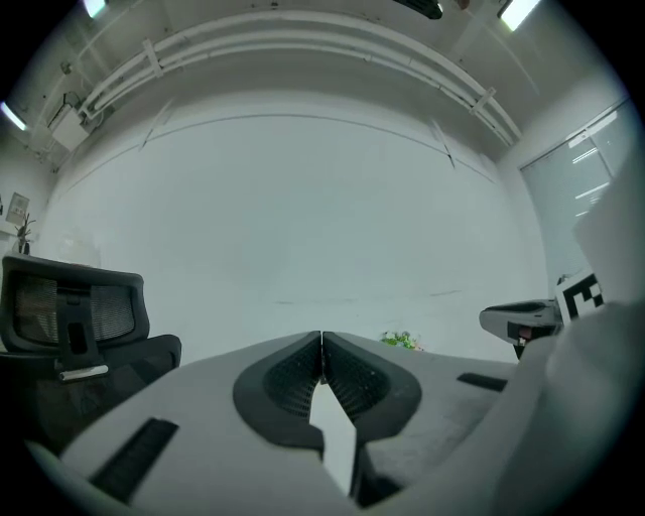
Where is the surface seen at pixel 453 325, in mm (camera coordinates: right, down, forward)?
(733, 378, 651)

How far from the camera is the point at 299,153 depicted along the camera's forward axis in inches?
28.47

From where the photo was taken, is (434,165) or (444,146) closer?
(434,165)

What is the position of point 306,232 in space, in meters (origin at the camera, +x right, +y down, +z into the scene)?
(-0.062, -0.108, 0.644)

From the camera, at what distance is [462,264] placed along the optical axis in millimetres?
741

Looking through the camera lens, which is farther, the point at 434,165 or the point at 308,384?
the point at 434,165

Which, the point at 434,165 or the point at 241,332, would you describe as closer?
the point at 241,332

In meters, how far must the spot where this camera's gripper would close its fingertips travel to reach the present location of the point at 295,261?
0.517

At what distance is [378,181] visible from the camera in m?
0.755

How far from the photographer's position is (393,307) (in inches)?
24.74

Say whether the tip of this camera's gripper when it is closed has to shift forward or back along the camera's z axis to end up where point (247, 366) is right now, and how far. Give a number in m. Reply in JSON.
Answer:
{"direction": "back", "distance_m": 0.050}

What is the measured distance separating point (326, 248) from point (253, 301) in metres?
0.368

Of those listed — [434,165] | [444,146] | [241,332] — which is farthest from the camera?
[444,146]

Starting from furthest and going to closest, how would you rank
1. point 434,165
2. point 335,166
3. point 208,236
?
point 434,165
point 335,166
point 208,236

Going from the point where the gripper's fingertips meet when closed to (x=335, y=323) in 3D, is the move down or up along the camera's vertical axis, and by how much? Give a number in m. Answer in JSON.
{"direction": "down", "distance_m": 0.211}

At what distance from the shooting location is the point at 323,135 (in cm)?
77.4

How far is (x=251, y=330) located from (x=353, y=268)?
19.13 inches

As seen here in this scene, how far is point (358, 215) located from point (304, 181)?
11.98 inches

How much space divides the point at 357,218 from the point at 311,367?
2.218 feet

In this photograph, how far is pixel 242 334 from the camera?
0.526 metres

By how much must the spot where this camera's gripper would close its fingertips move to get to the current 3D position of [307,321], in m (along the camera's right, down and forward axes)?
(-0.061, 0.201, 0.461)

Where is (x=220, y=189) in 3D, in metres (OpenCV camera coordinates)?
(-0.494, -0.330, 0.628)

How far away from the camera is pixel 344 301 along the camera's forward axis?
606 millimetres

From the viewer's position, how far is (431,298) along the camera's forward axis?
0.664 metres

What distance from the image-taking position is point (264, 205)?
0.643m

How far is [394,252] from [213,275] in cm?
81.6

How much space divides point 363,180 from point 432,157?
0.765 m
